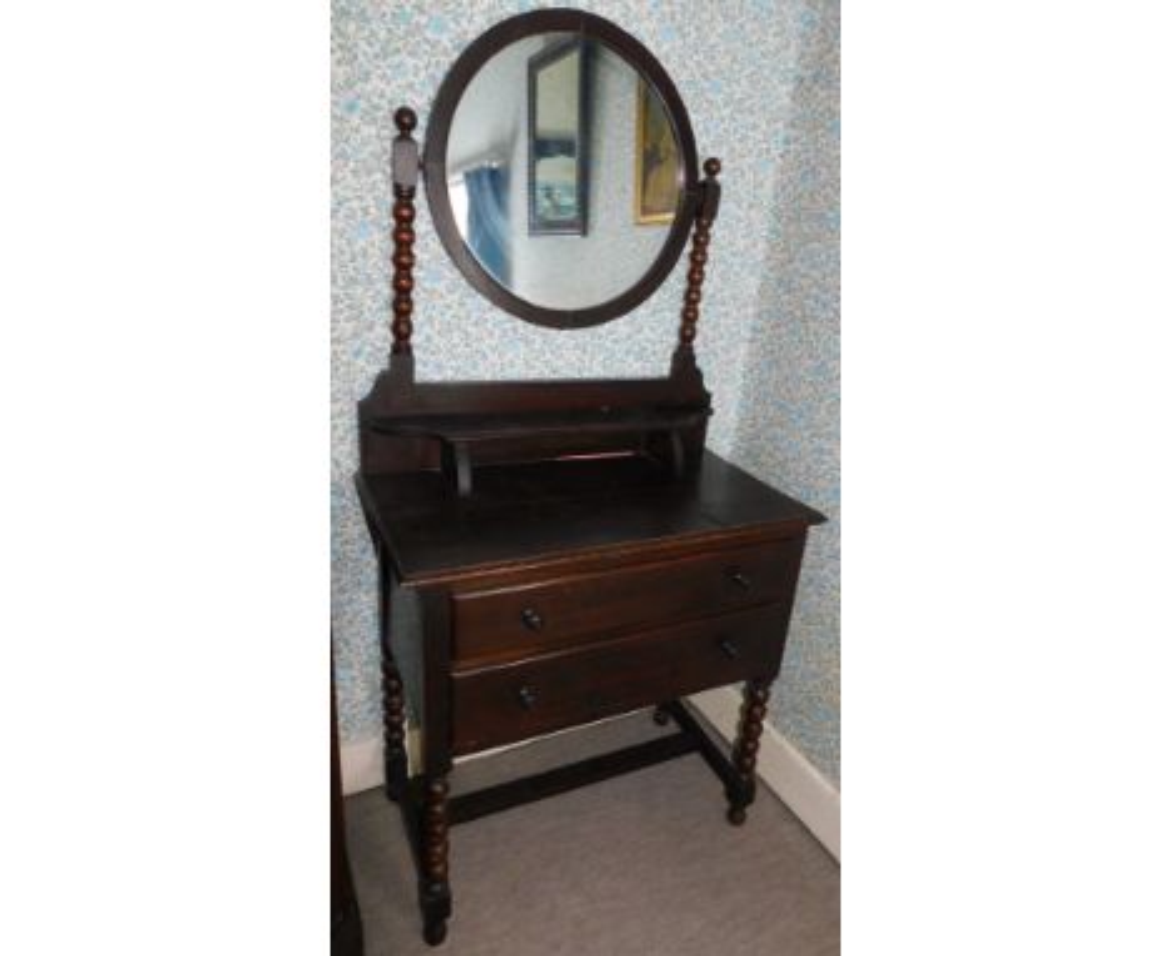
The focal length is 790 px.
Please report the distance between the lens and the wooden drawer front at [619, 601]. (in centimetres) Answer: ~140.0 centimetres
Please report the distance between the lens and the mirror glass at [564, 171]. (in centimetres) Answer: ~154.8 centimetres
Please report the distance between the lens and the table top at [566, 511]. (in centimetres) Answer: ~145.4 centimetres
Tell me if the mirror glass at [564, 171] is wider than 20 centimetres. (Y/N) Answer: Y
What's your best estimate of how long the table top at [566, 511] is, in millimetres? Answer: ~818 millimetres
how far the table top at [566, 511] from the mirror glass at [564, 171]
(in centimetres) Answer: ~66.7 centimetres
